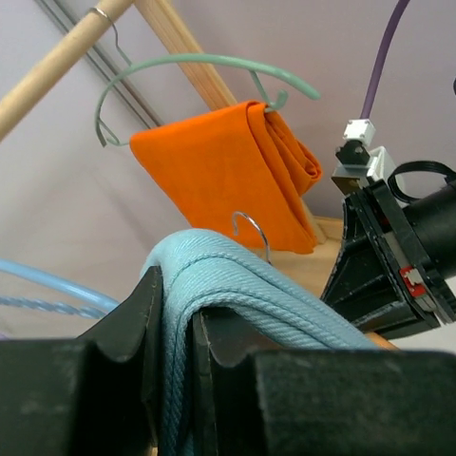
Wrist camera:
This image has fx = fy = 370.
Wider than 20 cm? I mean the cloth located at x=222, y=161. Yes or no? yes
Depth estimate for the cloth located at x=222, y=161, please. Approximately 52.2 cm.
